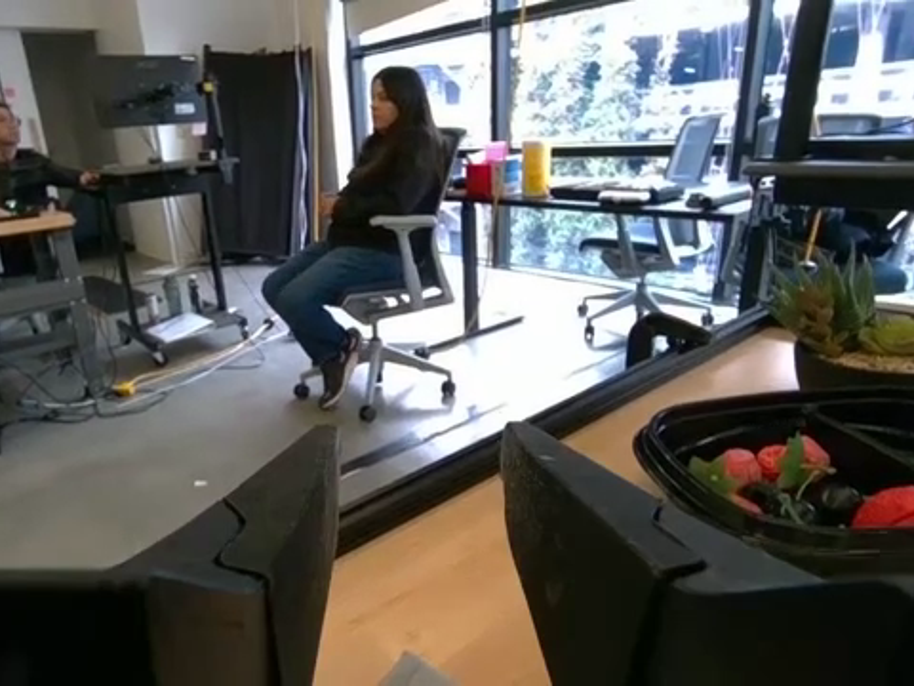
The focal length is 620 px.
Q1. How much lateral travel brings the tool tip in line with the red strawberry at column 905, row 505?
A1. From here, 27.5 cm right.

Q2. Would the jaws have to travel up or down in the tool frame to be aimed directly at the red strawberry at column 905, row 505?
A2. The gripper should go down.

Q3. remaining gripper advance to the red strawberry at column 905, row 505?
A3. Roughly 18.1 cm.

